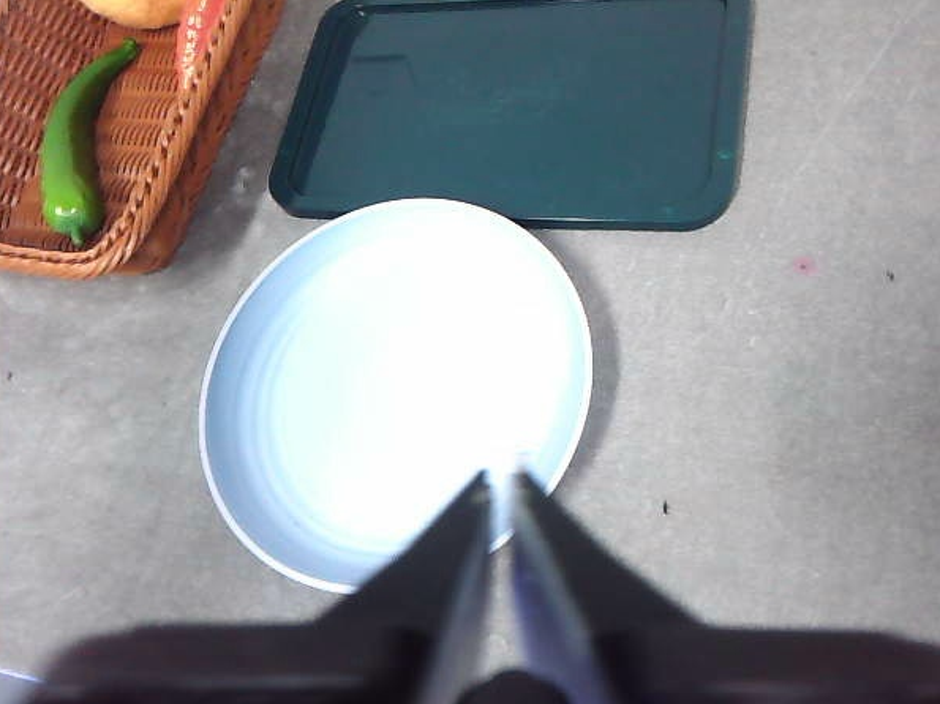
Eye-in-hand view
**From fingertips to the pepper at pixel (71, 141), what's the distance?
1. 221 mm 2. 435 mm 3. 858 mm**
2. 435 mm

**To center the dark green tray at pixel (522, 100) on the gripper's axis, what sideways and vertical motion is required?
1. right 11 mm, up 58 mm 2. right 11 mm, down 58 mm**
1. right 11 mm, up 58 mm

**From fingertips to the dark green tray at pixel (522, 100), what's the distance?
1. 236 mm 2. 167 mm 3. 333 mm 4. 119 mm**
3. 333 mm

